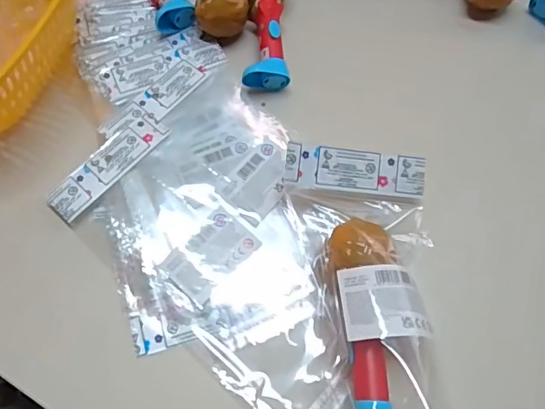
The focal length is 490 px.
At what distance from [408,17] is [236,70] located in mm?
169

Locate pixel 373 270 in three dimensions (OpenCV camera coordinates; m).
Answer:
(0.057, 0.038, 0.291)

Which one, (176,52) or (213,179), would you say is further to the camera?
(176,52)

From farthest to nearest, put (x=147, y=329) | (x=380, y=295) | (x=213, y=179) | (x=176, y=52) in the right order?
(x=176, y=52)
(x=213, y=179)
(x=147, y=329)
(x=380, y=295)

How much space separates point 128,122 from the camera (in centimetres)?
36.7

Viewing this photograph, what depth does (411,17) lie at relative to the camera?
44.6 centimetres

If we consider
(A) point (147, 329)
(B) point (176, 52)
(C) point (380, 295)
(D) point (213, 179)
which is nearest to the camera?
(C) point (380, 295)

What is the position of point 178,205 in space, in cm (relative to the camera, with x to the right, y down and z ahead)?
(-6.7, 0.0, 34.2)

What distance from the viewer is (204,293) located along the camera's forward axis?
1.053 feet

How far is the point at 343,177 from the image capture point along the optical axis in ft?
1.111

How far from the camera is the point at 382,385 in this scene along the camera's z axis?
0.284m

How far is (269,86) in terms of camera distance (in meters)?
0.391

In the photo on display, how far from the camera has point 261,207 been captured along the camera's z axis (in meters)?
0.349

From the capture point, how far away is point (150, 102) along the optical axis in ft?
1.238

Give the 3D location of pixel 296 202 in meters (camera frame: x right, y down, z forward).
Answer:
(0.017, -0.002, 0.356)

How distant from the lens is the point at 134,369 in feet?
1.002

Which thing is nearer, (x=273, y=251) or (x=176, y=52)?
(x=273, y=251)

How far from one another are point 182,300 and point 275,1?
25.7 cm

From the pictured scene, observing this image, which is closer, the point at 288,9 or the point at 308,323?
the point at 308,323

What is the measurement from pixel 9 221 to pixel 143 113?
0.418 feet

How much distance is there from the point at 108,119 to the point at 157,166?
0.058 meters

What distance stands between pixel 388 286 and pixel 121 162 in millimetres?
205

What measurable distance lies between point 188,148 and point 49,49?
0.426 feet
